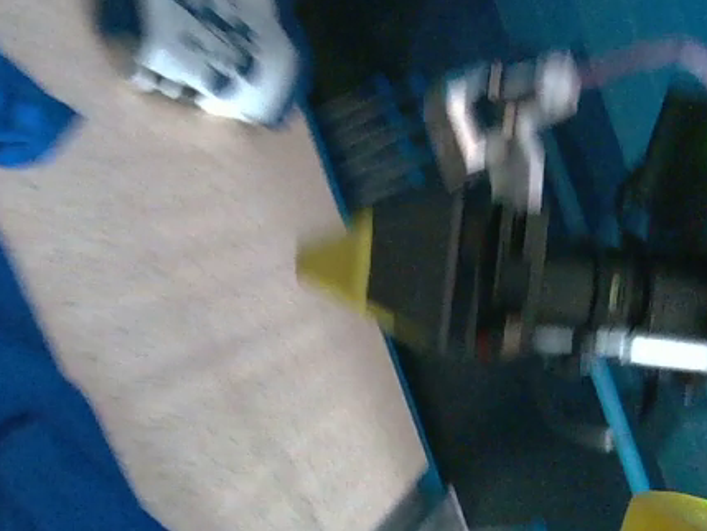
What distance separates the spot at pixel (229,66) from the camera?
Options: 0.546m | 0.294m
0.546m

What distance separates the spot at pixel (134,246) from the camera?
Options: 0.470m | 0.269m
0.470m

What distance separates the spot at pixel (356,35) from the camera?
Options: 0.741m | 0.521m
0.741m

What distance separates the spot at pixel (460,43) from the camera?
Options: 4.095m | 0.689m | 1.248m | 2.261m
0.689m

